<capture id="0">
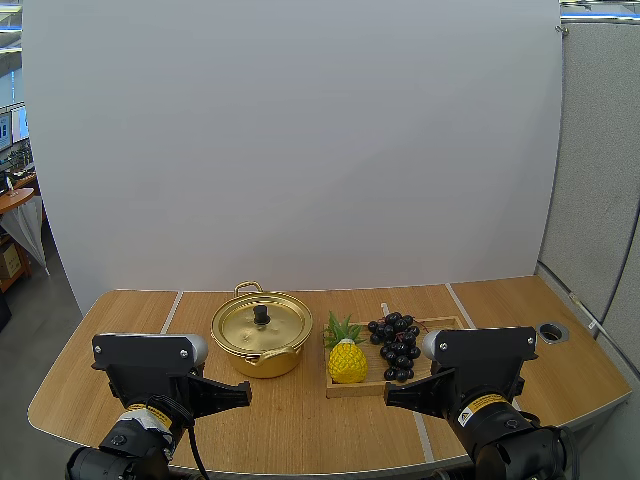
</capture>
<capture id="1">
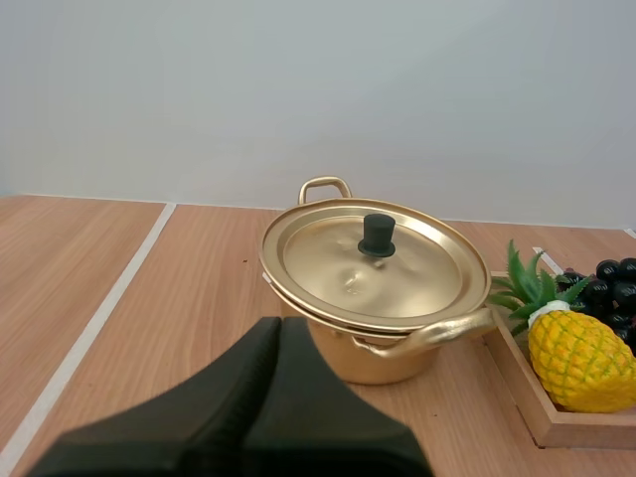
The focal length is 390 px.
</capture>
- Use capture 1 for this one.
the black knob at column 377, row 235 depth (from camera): 0.276 metres
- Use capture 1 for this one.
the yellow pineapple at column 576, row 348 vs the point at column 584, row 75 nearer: the yellow pineapple at column 576, row 348
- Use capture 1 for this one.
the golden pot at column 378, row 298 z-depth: 0.247 metres
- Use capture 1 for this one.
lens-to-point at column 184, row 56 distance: 0.397 metres
